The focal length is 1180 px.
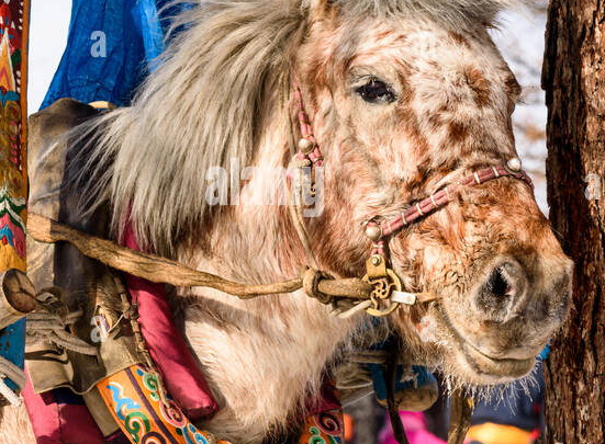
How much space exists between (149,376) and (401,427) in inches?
28.5

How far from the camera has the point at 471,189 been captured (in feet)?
7.30

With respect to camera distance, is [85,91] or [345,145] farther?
[85,91]

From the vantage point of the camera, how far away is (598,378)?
8.17 ft

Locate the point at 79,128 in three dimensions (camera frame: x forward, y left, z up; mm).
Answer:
(2693, 510, 214)

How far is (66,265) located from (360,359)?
2.30ft

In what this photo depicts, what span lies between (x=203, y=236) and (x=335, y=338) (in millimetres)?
357

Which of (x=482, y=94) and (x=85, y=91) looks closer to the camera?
(x=482, y=94)

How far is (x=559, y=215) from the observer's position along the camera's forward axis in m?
2.60

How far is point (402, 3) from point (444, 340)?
0.69 m

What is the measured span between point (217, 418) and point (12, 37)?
3.01ft

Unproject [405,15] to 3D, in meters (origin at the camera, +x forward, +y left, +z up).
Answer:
(2.39, -0.21, 0.42)

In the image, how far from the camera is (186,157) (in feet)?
8.10

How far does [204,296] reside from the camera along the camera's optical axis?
255cm

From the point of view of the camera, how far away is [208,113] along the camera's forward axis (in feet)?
8.03

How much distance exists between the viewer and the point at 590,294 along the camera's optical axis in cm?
251

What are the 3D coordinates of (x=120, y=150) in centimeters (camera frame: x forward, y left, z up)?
(257, 40, 16)

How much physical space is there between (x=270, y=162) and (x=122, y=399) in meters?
0.57

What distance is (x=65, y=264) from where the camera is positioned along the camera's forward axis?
251cm

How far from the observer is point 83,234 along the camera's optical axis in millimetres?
2519
